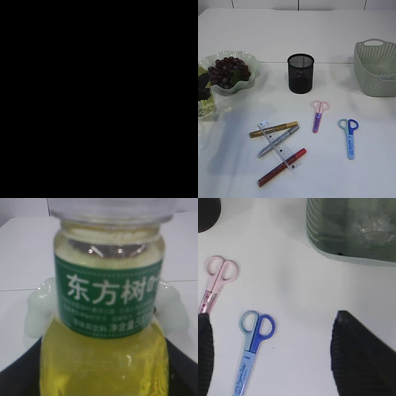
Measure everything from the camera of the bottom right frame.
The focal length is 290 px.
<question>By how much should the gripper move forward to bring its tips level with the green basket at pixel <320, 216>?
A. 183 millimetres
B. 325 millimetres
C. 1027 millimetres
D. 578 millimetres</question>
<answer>B</answer>
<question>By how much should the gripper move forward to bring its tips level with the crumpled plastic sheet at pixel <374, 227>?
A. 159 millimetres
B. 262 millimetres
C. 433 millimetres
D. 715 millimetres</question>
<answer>B</answer>
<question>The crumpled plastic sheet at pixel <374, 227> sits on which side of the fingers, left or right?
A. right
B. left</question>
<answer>A</answer>
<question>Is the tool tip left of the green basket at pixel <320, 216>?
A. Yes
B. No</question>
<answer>A</answer>
